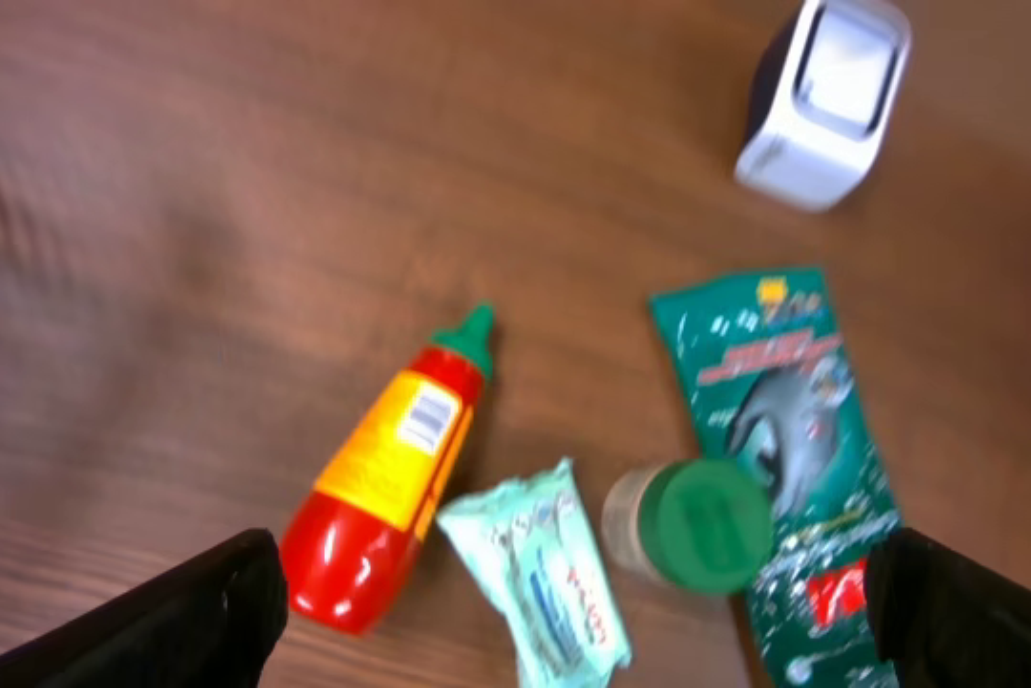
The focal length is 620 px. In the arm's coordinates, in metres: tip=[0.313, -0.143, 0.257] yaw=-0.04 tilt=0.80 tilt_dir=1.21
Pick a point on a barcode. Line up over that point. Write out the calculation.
Barcode: at (428, 419)
Spot straight below the gripper: (429, 538)
Error right in the picture ≈ -0.008 m
Error up in the picture ≈ 0.059 m
Picture right, in the arm's axes = (cos(yaw), sin(yaw)) = (cos(-0.04), sin(-0.04)) = (0.999, -0.040)
Picture up, in the arm's axes = (-sin(yaw), cos(yaw)) = (0.040, 0.999)
Move = error right × picture right + error up × picture up = -0.008 × (0.999, -0.040) + 0.059 × (0.040, 0.999) = (-0.006, 0.059) m
New position = tip + move = (0.313, -0.143) + (-0.006, 0.059) = (0.307, -0.084) m
Distance to move = √((-0.006)² + 0.059²) = 0.059 m
Already lined up (within 0.02 m)? 0.059 ≥ 0.02, so no
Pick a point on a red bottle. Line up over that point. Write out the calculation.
Red bottle: at (361, 524)
Spot straight below the gripper: (429, 538)
Error right in the picture ≈ -0.035 m
Error up in the picture ≈ 0.007 m
Picture right, in the arm's axes = (cos(yaw), sin(yaw)) = (cos(-0.04), sin(-0.04)) = (0.999, -0.040)
Picture up, in the arm's axes = (-sin(yaw), cos(yaw)) = (0.040, 0.999)
Move = error right × picture right + error up × picture up = -0.035 × (0.999, -0.040) + 0.007 × (0.040, 0.999) = (-0.035, 0.008) m
New position = tip + move = (0.313, -0.143) + (-0.035, 0.008) = (0.278, -0.135) m
Distance to move = √((-0.035)² + 0.008²) = 0.036 m
Already lined up (within 0.02 m)? 0.036 ≥ 0.02, so no
